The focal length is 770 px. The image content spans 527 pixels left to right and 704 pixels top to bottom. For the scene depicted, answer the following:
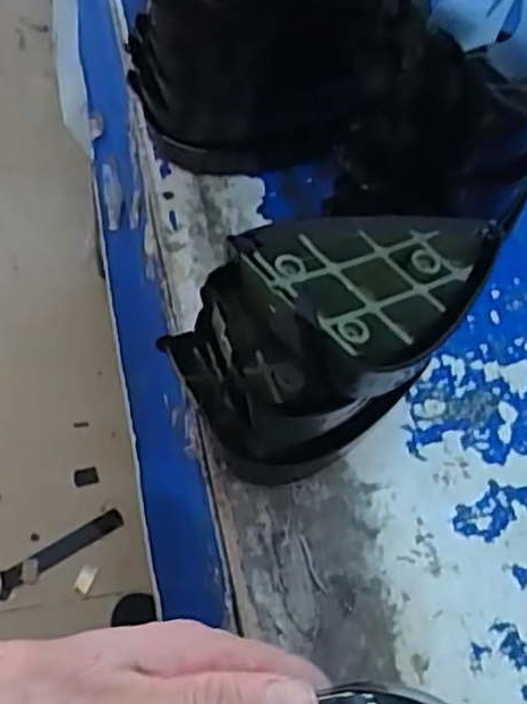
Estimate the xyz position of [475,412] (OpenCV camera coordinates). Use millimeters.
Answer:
(109, 32, 411)

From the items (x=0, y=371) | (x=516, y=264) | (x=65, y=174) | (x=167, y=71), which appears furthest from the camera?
(x=65, y=174)

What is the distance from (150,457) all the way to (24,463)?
659 mm

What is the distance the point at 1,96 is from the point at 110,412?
2.321ft

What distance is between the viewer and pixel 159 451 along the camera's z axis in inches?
18.67

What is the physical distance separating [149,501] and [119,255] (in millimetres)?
194

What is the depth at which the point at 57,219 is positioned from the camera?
1.306 m

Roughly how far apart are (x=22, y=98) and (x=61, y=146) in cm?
16.6

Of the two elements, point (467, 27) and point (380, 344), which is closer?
point (380, 344)

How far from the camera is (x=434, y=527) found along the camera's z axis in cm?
37.3

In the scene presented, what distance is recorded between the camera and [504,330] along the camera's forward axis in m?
0.443

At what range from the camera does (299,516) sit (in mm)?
365

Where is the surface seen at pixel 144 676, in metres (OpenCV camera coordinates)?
(-0.034, 0.094, 0.214)

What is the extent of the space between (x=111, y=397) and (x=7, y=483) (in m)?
0.197

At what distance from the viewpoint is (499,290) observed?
45.8cm

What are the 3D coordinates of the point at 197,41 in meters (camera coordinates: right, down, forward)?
(-0.033, -0.150, 0.392)

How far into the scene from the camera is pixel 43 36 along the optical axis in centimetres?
153.5

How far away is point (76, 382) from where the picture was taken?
114.8 centimetres

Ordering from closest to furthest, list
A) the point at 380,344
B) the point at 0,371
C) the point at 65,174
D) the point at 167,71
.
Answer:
1. the point at 380,344
2. the point at 167,71
3. the point at 0,371
4. the point at 65,174

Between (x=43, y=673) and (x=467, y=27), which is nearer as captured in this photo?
(x=43, y=673)

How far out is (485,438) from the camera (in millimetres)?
403

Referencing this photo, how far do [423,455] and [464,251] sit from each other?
0.333 feet

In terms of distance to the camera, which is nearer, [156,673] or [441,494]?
[156,673]
